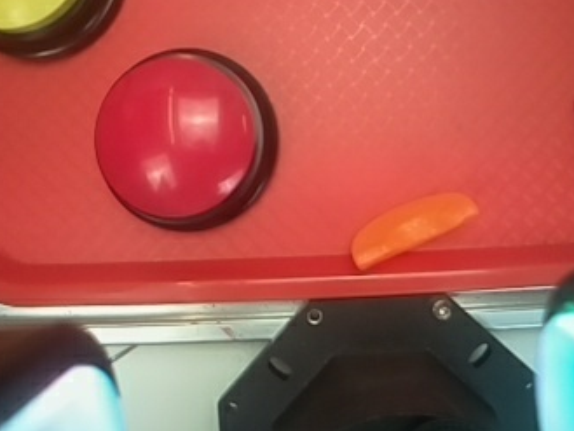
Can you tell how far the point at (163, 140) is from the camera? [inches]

Roughly 10.2 in.

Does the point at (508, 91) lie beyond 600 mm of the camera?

No

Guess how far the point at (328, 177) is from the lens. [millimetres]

Estimated at 292 mm.

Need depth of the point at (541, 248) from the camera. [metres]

Somewhere near 0.284 m.

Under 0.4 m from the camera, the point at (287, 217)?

Yes

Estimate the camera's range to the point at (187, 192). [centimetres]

26.3 cm, roughly.

